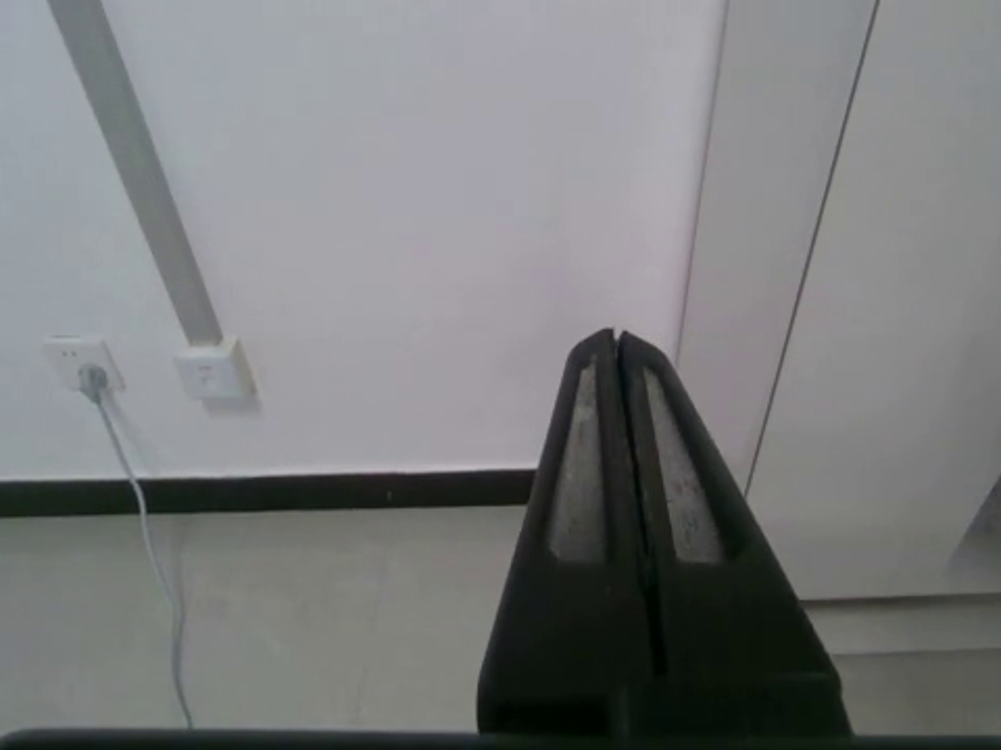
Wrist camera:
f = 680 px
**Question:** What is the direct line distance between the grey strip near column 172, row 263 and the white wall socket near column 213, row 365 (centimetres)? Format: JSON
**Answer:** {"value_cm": 11.3}

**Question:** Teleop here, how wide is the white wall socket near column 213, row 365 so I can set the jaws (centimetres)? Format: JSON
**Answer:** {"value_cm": 7.1}

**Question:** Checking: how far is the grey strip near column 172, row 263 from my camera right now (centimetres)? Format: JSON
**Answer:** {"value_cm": 63.9}

